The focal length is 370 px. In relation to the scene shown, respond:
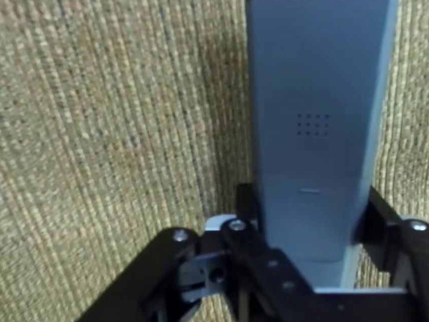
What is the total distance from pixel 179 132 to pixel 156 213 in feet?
0.119

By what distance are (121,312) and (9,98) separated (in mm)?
89

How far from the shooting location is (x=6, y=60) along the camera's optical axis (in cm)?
13.0

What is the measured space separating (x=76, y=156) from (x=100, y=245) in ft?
0.132

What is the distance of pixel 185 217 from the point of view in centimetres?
15.6

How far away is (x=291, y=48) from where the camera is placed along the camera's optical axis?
0.355 ft

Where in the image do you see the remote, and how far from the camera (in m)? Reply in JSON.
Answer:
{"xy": [310, 121], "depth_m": 0.119}

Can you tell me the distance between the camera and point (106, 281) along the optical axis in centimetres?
16.5

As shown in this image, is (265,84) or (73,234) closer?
(265,84)

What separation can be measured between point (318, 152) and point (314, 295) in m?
0.055

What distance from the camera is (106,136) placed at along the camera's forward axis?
0.142 m

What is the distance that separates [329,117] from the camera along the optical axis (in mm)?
117

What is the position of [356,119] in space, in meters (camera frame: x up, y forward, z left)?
(0.013, 0.116, -0.045)

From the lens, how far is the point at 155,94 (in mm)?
137

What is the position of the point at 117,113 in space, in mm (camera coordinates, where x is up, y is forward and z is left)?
(18, 139, 36)

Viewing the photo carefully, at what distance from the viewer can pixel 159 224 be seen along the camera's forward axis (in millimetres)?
157

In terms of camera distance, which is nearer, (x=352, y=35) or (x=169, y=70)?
(x=352, y=35)

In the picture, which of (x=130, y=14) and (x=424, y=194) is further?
(x=424, y=194)
